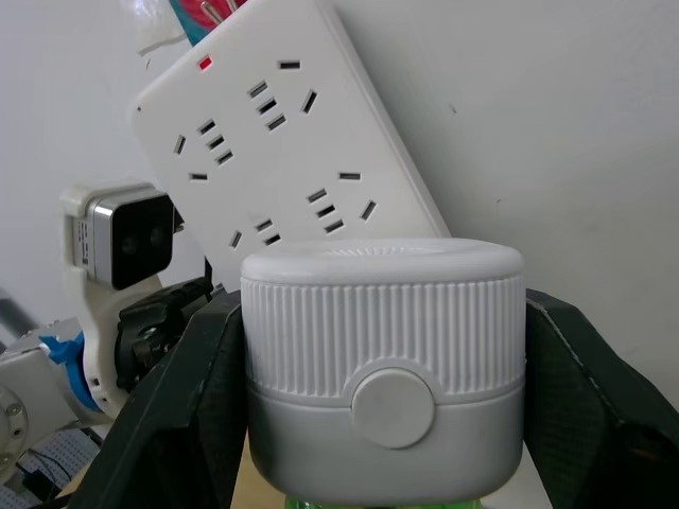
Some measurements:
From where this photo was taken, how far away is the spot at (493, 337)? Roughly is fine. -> 7cm
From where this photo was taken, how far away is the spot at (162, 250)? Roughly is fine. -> 22cm
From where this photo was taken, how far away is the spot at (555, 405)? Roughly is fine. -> 7cm
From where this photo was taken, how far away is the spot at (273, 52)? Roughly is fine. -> 14cm
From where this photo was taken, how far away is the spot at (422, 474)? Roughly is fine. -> 7cm
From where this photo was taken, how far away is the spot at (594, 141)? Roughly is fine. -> 16cm
